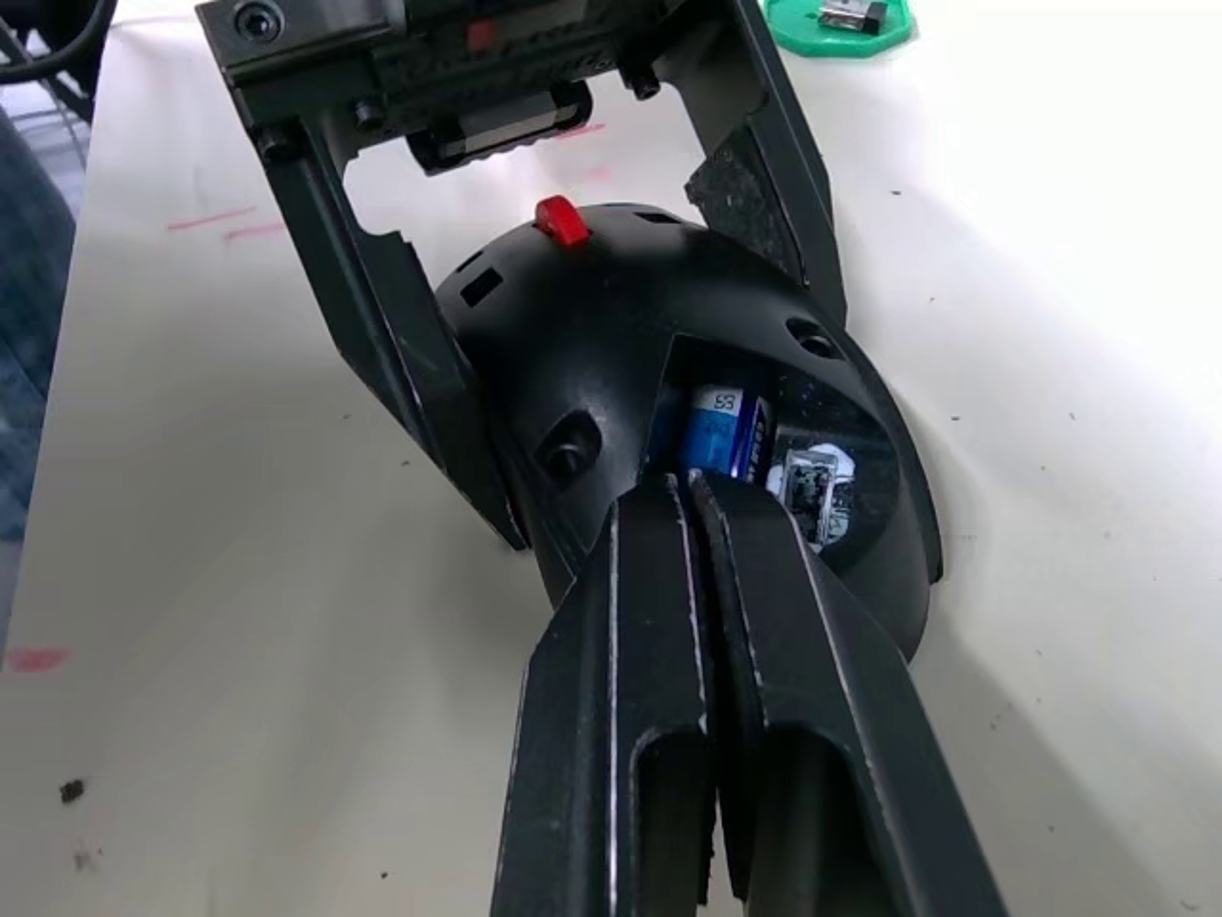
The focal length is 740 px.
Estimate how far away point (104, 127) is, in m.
0.21
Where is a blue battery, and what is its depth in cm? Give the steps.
Location: (728, 434)
Edges: (689, 424), (767, 439)
Size in the image = √((767 − 689)² + (439 − 424)²) = 79 px
Physical size ≈ 1.1 cm
Distance from the camera = focal length × physical size ÷ size in the image = 740 × 1.1 ÷ 79 = 10.3 cm
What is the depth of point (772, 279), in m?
0.12
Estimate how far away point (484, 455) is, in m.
0.11
